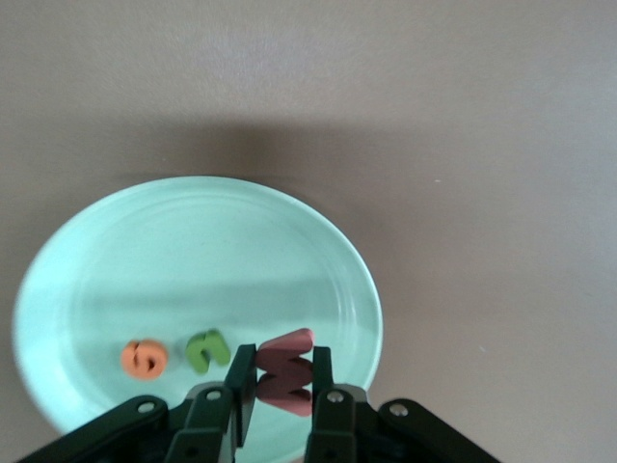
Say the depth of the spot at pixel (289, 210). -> About 7.8 inches.
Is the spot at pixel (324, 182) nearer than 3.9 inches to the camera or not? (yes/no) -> No.
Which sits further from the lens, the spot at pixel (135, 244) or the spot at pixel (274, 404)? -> The spot at pixel (135, 244).
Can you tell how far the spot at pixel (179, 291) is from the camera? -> About 8.6 inches.
